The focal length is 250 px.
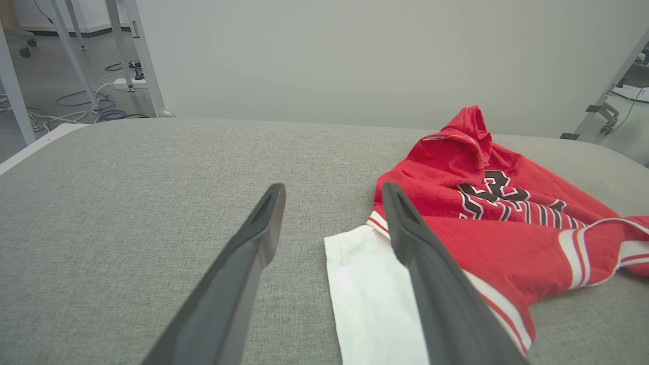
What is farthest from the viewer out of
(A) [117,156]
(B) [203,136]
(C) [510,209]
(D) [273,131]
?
(D) [273,131]

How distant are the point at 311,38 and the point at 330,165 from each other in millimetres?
378

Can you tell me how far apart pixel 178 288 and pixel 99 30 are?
3.478 m

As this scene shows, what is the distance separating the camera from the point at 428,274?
0.216 ft

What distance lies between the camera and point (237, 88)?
61.8cm

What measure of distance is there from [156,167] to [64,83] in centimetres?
173.9

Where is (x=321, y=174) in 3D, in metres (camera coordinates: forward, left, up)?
(0.295, 0.002, -0.001)

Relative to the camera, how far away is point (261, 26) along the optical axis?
534 mm

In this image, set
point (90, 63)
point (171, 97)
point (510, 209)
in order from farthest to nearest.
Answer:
point (90, 63) > point (171, 97) > point (510, 209)

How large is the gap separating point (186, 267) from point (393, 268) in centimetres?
16.4

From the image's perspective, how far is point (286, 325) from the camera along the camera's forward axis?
16.7cm

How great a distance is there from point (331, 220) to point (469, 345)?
0.192 meters

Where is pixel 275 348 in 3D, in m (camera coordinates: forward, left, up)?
(0.157, 0.031, -0.112)

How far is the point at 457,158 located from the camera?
0.290 metres

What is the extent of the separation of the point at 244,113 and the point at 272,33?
8.38 inches

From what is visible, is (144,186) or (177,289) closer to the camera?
(177,289)

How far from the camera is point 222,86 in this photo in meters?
0.615

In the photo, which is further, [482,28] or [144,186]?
[482,28]

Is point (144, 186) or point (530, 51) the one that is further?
point (530, 51)

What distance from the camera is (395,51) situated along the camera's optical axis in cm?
56.8

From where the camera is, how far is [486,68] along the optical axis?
23.34 inches

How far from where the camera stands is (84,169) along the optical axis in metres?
0.275

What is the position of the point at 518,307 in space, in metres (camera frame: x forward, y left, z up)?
(0.161, -0.131, -0.091)
